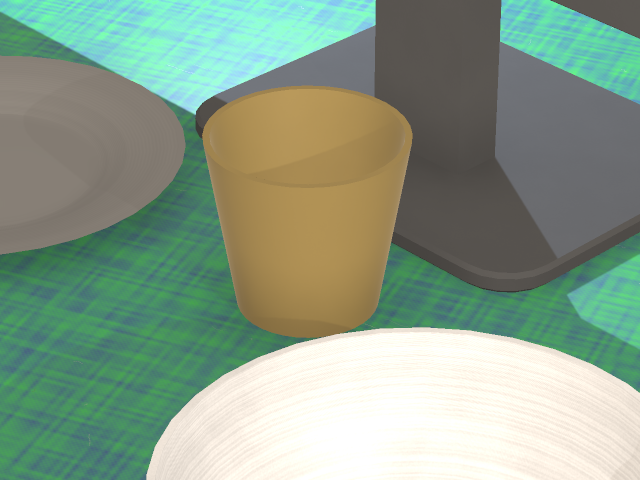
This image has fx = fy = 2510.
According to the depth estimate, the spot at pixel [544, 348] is 0.923 m from the camera.
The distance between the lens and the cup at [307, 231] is 1.019 m.
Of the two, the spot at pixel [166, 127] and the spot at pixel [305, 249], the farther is the spot at pixel [166, 127].
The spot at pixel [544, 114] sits 1.205 m from the camera.
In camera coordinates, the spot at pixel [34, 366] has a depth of 1.039 m.
